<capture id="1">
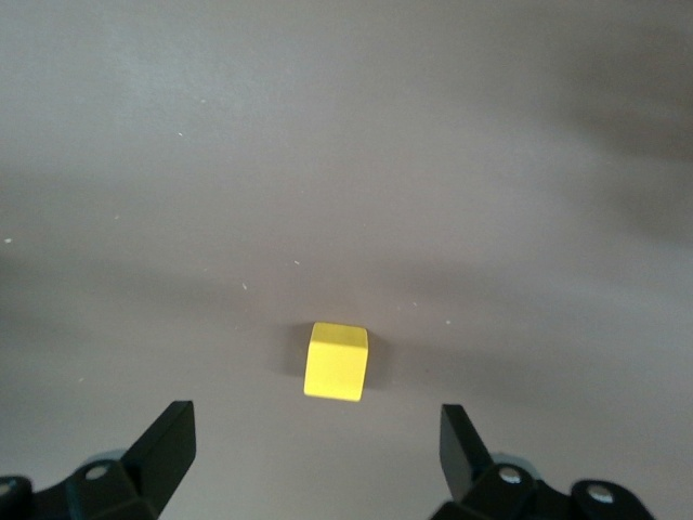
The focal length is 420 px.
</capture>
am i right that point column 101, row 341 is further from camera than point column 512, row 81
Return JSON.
{"answer": true}
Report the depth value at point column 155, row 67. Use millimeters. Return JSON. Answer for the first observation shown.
{"answer_mm": 349}
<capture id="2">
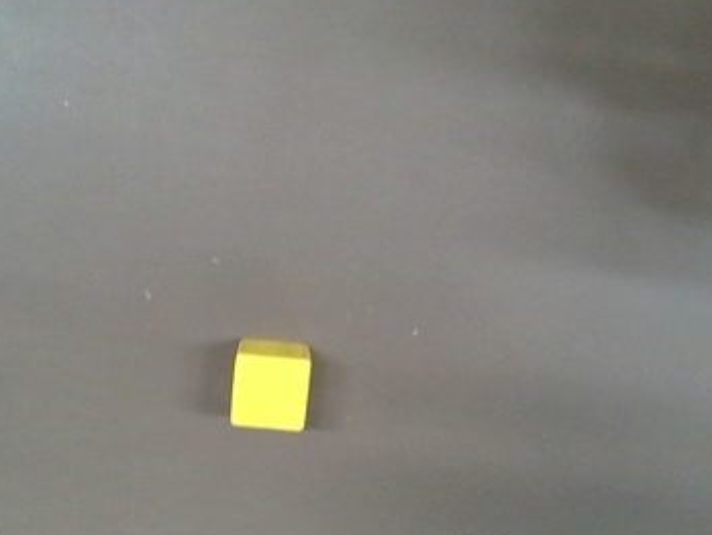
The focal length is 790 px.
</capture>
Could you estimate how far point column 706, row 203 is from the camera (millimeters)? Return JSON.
{"answer_mm": 581}
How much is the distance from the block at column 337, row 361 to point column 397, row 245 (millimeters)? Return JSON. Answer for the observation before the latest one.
{"answer_mm": 116}
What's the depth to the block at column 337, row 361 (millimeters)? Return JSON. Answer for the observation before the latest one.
{"answer_mm": 353}
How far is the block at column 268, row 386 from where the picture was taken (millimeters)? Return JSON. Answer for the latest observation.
{"answer_mm": 521}
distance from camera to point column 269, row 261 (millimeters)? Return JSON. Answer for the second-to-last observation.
{"answer_mm": 385}
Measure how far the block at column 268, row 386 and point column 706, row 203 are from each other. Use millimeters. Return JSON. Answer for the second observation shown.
{"answer_mm": 336}
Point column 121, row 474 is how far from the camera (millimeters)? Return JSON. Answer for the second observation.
{"answer_mm": 570}
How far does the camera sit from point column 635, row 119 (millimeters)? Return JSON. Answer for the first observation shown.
{"answer_mm": 354}
